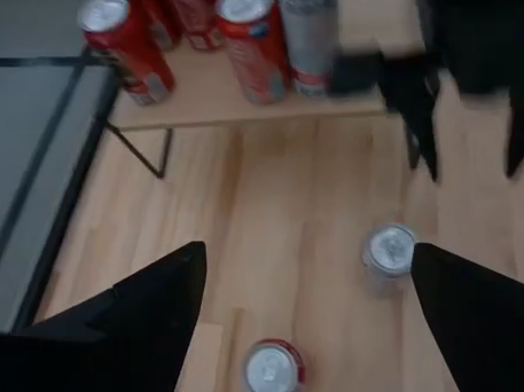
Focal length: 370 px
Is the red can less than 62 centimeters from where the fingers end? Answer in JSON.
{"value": true}

